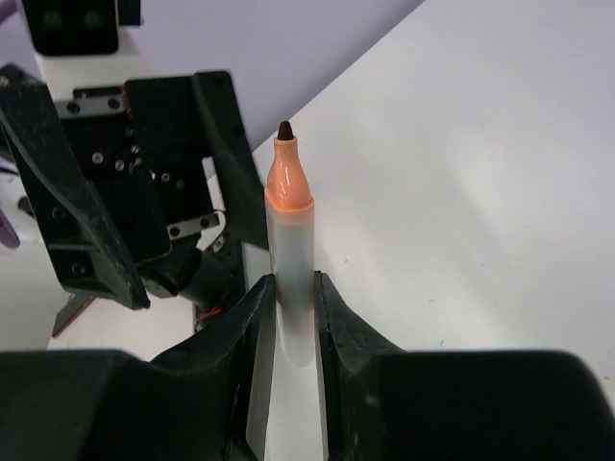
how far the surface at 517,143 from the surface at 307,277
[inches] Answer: 11
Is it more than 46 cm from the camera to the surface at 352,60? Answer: Yes.
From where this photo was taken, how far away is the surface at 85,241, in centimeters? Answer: 18
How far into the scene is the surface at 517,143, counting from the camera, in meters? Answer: 0.33
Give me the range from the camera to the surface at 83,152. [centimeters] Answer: 20
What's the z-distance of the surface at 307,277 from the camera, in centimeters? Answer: 13
